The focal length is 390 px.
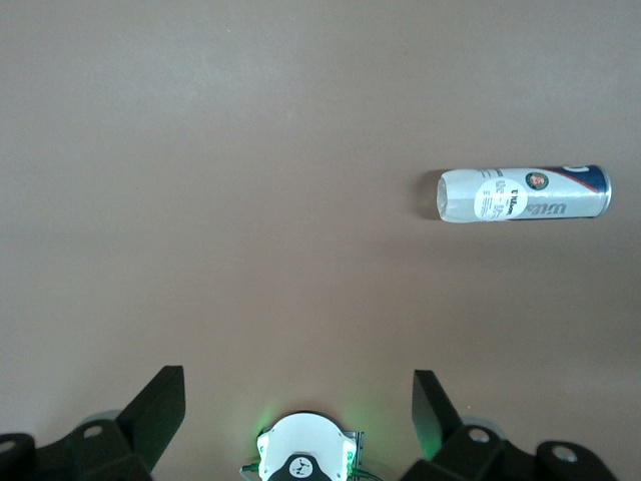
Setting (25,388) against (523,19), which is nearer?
(523,19)

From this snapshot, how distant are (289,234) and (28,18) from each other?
0.473m

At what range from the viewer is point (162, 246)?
635mm

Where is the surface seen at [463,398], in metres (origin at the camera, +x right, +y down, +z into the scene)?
(0.252, 0.277, 0.697)

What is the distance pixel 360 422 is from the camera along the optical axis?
72.6 cm

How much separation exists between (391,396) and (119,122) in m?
0.640

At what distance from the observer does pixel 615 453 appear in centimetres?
71.8

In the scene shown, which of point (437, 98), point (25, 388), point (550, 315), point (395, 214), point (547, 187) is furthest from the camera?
point (25, 388)

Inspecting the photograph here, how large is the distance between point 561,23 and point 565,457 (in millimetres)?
599

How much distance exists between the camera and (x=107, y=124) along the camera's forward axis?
0.579 metres

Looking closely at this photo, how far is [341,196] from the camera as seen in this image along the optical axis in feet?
1.954

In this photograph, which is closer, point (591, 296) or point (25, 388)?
point (591, 296)

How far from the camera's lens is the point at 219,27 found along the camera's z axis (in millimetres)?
531

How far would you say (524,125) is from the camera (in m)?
0.552

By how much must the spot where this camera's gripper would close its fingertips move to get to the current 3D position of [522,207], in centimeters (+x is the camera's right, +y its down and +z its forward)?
(27.7, -11.2, 35.3)

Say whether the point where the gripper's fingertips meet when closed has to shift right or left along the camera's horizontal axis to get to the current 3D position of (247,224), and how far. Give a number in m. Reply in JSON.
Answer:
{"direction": "left", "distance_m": 0.110}

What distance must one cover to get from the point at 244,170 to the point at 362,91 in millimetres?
207

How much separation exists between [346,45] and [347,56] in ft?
0.046

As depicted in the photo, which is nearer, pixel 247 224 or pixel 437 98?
pixel 437 98

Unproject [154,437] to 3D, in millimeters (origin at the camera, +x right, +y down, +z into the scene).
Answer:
(-55, 63, 125)

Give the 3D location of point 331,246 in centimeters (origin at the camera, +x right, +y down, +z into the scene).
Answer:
(1.2, 0.2, 62.1)

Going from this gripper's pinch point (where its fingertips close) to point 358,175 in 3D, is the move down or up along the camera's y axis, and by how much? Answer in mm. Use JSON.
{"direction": "up", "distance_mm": 166}

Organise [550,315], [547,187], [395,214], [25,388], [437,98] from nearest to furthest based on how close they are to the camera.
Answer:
[547,187], [437,98], [395,214], [550,315], [25,388]

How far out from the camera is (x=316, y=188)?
1.949ft

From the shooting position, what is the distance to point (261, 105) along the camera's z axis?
0.561 m

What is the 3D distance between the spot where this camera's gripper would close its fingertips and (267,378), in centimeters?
57.7

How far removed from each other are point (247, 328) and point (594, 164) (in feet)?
1.968
